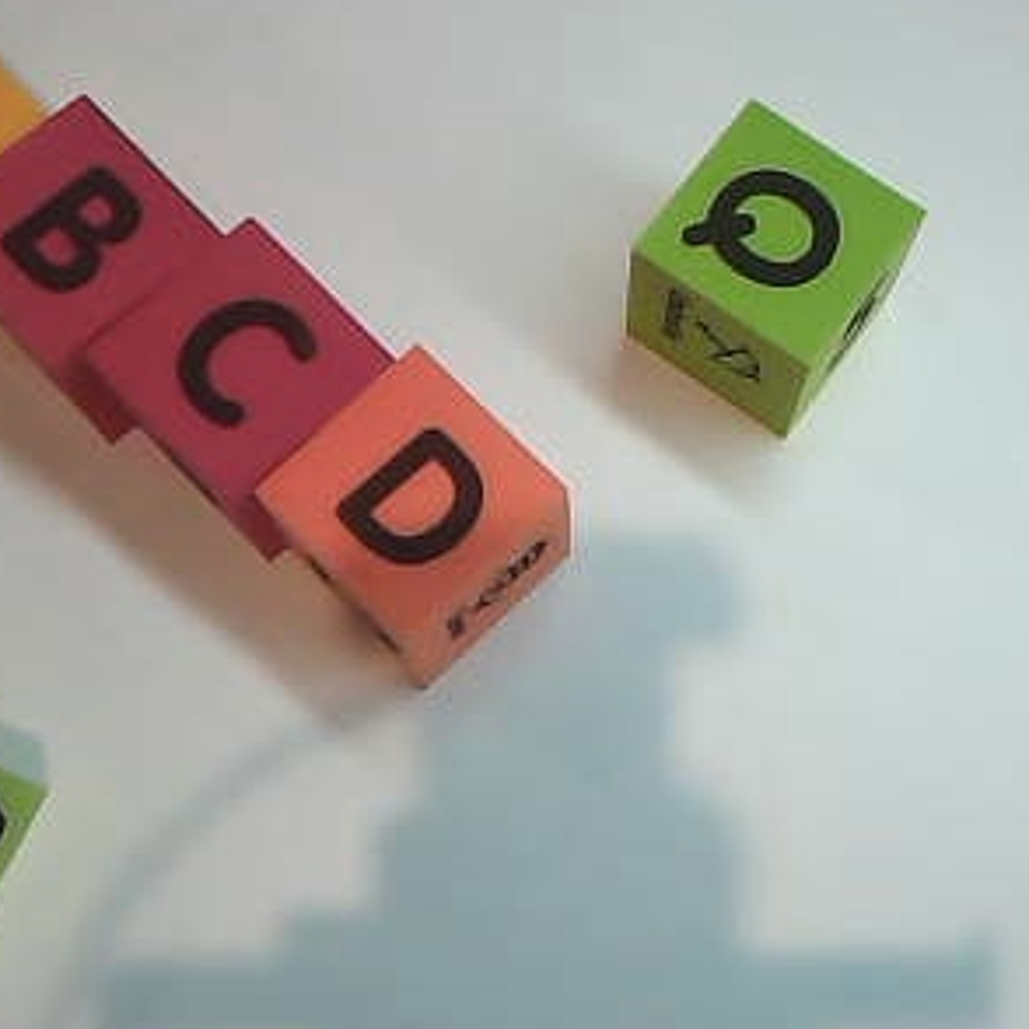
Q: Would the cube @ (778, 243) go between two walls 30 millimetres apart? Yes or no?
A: No.
